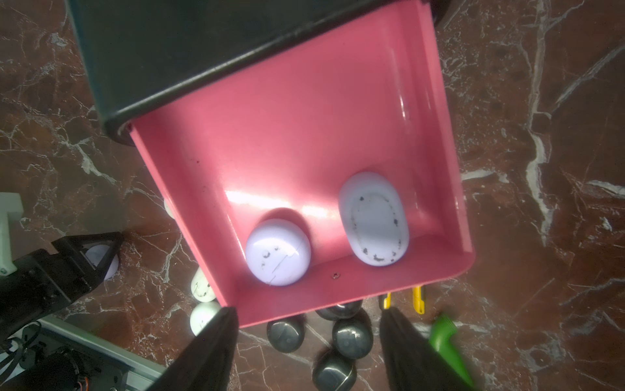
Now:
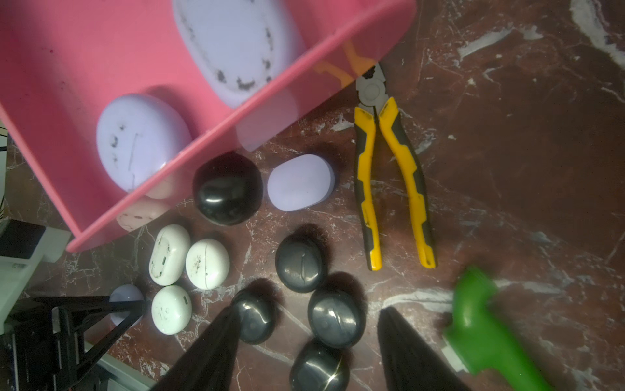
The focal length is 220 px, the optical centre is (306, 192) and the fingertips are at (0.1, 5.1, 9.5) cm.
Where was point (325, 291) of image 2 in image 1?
[348, 321]
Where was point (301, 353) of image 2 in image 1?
[322, 359]
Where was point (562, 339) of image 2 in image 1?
[483, 357]
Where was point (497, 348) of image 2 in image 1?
[451, 364]
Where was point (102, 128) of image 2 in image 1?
[257, 243]
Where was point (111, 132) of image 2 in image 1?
[266, 248]
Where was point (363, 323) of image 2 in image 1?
[372, 342]
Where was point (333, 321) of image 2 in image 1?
[352, 342]
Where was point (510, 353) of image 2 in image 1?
[456, 364]
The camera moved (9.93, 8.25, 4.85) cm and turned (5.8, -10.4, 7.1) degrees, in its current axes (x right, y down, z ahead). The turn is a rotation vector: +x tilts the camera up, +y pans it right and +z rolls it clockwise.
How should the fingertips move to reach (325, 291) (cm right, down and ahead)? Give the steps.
Match in image 1: (348, 321)
Lens distortion: small
Corrected for the turn = (348, 321) rotated by (-5.8, 10.4, -7.1) degrees = (416, 353)
Parallax in x = 416 - 325 = 91 px
Pixels from centre = 416 - 306 = 110 px
Depth = (focal length * move right - pixels from centre * move ahead) / parallax = (220 * 9.93 - 110 * 4.85) / 91 = (2184.6 - 533.5) / 91 = 1651.1 / 91 = 18.1 cm
Right of the camera ≈ 1.5 cm
Down from the camera ≈ 7.6 cm
Offset = (right, down, depth) - fingertips = (1.5, 7.6, 18.1) - (0.1, 5.1, 9.5) = (1.4, 2.5, 8.6) cm
Is that point where the fingertips would close? no
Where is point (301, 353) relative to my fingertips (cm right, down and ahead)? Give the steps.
Match in image 1: (322, 359)
Lens distortion: small
Corrected for the turn = (322, 359) rotated by (-5.8, 10.4, -7.1) degrees = (392, 399)
Parallax in x = 392 - 301 = 91 px
Pixels from centre = 392 - 306 = 86 px
Depth = (focal length * move right - pixels from centre * move ahead) / parallax = (220 * 9.93 - 86 * 4.85) / 91 = (2184.6 - 417.1) / 91 = 1767.5 / 91 = 19.4 cm
Right of the camera ≈ -0.4 cm
Down from the camera ≈ 13.3 cm
Offset = (right, down, depth) - fingertips = (-0.4, 13.3, 19.4) - (0.1, 5.1, 9.5) = (-0.5, 8.2, 9.9) cm
Is that point where the fingertips would close? no
